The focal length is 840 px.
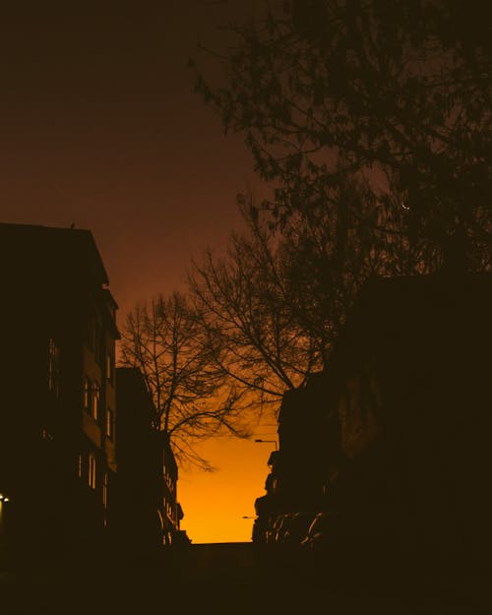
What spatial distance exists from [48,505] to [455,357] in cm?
1775

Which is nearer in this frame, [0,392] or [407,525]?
[407,525]

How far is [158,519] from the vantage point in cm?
3431

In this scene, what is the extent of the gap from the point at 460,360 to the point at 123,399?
40.2 meters

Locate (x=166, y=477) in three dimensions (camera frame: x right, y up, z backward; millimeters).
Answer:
(-7416, -15936, -78500)

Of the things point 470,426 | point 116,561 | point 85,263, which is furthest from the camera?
point 85,263

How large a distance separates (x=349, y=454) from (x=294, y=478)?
27.8 metres

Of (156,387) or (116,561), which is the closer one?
(116,561)

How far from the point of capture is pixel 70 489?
3459 centimetres

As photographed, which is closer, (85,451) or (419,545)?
(419,545)

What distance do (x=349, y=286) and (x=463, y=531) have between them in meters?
8.03

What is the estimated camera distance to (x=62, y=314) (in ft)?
123

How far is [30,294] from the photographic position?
3575 cm

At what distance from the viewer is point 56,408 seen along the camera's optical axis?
35.0m

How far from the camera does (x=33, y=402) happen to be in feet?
108

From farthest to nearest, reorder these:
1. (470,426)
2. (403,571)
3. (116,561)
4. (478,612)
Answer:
1. (116,561)
2. (470,426)
3. (403,571)
4. (478,612)

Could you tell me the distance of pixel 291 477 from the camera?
60.2 meters

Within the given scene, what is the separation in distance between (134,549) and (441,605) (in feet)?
63.0

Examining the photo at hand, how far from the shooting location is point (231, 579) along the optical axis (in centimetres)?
1730

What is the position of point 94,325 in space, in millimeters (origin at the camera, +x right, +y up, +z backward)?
(-7768, -911, -43125)

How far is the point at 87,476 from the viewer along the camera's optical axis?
1511 inches

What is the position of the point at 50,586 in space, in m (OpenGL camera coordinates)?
(-3.92, -5.61, -16.84)

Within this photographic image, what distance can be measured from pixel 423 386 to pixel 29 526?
648 inches
